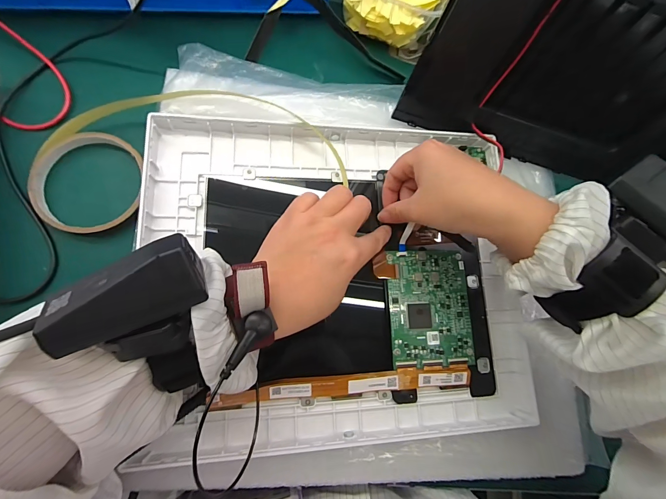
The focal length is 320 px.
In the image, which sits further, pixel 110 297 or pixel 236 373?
pixel 236 373

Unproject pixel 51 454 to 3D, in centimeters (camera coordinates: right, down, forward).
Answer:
(-13.9, 10.1, 15.6)

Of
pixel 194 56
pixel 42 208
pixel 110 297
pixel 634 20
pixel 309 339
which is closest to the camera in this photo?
pixel 110 297

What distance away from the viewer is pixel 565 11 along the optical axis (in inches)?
8.45

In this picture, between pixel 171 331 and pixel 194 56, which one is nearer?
pixel 171 331

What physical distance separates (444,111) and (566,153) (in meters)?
0.132

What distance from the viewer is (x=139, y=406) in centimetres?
16.5

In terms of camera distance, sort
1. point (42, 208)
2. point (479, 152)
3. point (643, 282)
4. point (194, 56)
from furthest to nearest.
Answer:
point (479, 152)
point (194, 56)
point (42, 208)
point (643, 282)

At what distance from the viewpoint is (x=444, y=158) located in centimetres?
21.2

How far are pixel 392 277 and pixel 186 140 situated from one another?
0.209 m

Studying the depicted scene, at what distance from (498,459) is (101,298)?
303 millimetres

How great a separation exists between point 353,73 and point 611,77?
0.219 meters

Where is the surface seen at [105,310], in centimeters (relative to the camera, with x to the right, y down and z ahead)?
(-10.1, 2.7, 14.1)

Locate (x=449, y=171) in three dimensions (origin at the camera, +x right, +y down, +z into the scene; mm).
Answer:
(75, -50, 205)

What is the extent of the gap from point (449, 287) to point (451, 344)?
1.81 inches

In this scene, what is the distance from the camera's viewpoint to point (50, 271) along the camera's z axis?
243mm

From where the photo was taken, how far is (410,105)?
288 millimetres

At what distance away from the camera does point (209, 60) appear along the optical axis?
0.283 meters

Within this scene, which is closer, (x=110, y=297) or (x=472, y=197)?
(x=110, y=297)

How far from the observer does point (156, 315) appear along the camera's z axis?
0.152 m

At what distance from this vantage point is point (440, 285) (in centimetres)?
26.9

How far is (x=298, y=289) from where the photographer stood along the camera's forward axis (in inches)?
8.09

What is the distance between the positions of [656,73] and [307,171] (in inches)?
10.99
